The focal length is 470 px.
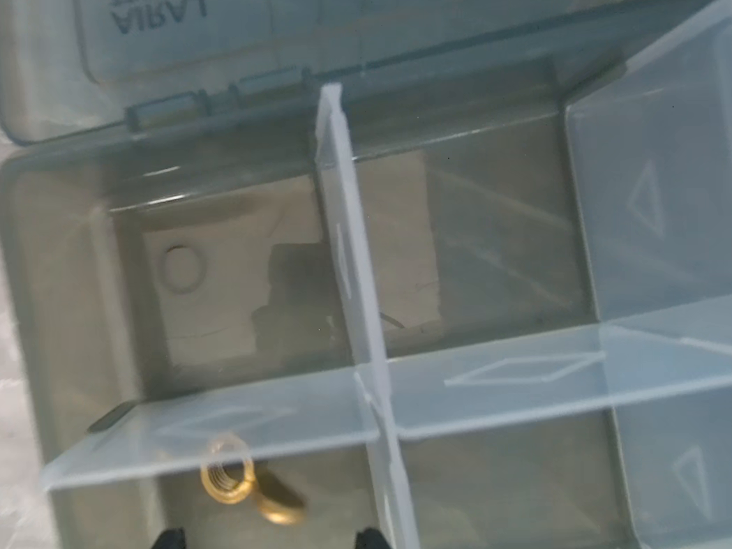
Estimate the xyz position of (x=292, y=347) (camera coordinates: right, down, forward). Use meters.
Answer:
(-0.024, 0.021, 0.143)

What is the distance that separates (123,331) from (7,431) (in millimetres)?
53

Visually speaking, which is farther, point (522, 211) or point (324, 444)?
point (522, 211)

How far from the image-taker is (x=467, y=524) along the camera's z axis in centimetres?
15.1

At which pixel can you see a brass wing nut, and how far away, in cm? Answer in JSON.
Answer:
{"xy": [252, 486], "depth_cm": 14.0}

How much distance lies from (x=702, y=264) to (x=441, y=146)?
0.222ft

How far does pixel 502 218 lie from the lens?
15.3 centimetres

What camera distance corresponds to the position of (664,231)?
123mm

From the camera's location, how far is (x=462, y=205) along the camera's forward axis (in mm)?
151

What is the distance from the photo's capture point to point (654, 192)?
125 millimetres

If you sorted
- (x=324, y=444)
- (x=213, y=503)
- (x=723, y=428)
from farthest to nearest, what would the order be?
(x=213, y=503) → (x=723, y=428) → (x=324, y=444)

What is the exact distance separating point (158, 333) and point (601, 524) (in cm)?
14.6

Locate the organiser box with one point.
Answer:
[42, 286]

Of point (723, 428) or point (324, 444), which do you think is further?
point (723, 428)

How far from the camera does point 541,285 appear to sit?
15.5 cm

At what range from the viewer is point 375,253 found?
14.6 centimetres

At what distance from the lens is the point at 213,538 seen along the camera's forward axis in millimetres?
140

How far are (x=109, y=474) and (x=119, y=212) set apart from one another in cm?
7.9

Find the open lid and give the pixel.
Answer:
[35, 26]

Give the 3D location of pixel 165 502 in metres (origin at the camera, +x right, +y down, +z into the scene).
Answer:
(-0.064, 0.068, 0.138)
